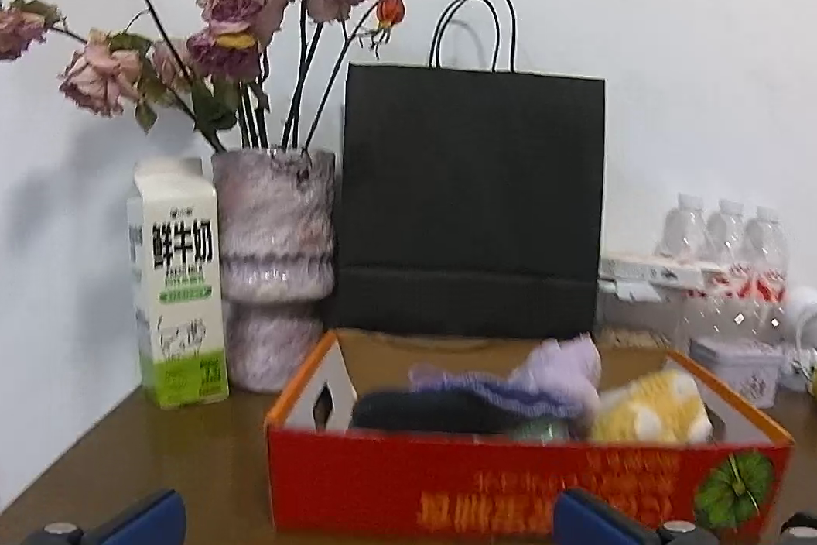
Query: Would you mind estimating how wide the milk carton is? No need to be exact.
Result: The milk carton: about 3in.
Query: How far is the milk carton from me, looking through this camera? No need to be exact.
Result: Somewhere near 20in.
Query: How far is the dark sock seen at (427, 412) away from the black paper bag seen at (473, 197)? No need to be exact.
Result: Estimated: 11in.
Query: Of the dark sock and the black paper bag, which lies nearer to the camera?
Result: The nearer one is the dark sock.
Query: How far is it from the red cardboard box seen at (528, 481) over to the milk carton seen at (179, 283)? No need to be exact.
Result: About 14in.
